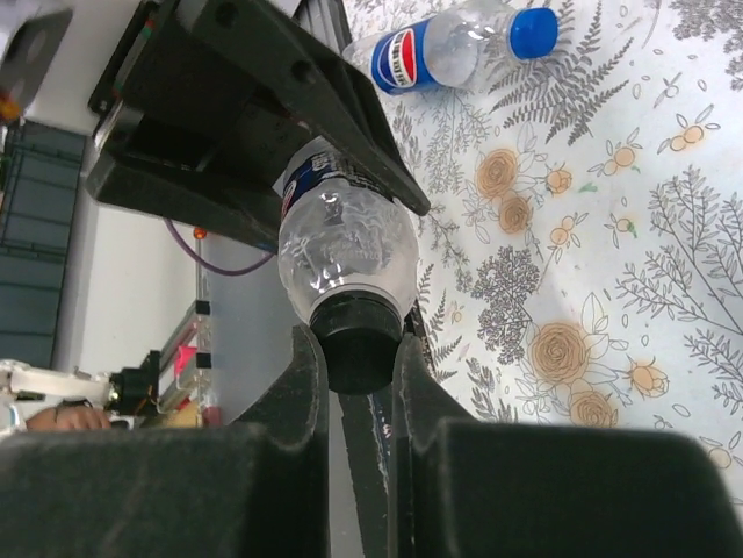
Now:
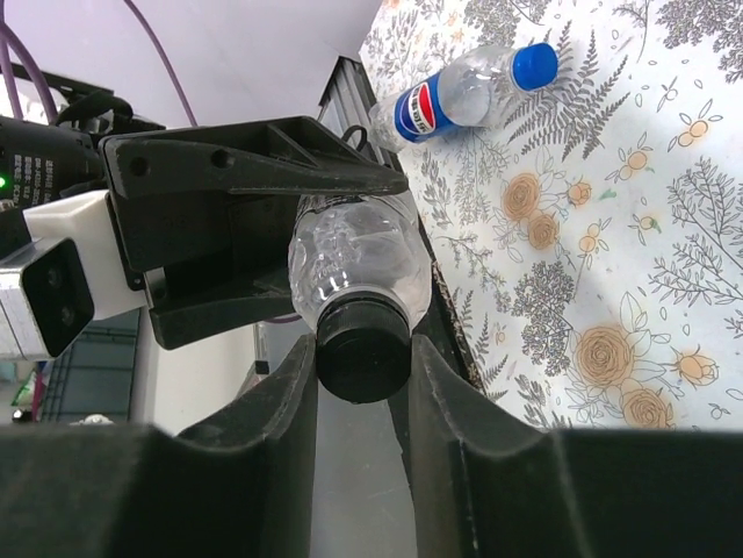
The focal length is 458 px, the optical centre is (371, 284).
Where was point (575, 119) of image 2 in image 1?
[566, 99]
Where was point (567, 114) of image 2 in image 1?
[558, 92]
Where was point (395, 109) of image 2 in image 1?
[373, 54]
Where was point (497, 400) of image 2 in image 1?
[445, 379]
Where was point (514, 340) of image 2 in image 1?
[471, 322]
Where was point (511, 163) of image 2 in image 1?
[491, 135]
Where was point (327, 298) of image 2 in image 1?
moved
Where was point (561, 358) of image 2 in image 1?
[515, 348]
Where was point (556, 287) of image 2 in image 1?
[521, 275]
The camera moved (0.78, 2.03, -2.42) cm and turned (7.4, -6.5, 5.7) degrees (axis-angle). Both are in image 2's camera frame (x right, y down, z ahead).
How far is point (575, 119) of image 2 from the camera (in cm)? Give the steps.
Same point in image 1: (566, 99)
Lens distortion: small
With the camera's turn undone = (566, 99) rotated by (-7.4, 6.5, -5.7) degrees = (603, 136)
Shift in x = 603 - 575 = 28 px
Pixels from centre = 603 - 371 = 232 px
Depth = (focal length * move right - pixels from centre * move ahead) / shift = (458 * 0.78 - 232 * (-2.42)) / 28 = (357.24 - (-561.44)) / 28 = 918.68 / 28 = 32.8 cm
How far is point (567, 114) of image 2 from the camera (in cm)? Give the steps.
Same point in image 1: (558, 92)
Lens distortion: small
With the camera's turn undone = (558, 92) rotated by (-7.4, 6.5, -5.7) degrees = (593, 131)
Shift in x = 593 - 567 = 26 px
Pixels from centre = 593 - 371 = 222 px
Depth = (focal length * move right - pixels from centre * move ahead) / shift = (458 * 0.78 - 222 * (-2.42)) / 26 = (357.24 - (-537.24)) / 26 = 894.48 / 26 = 34.4 cm
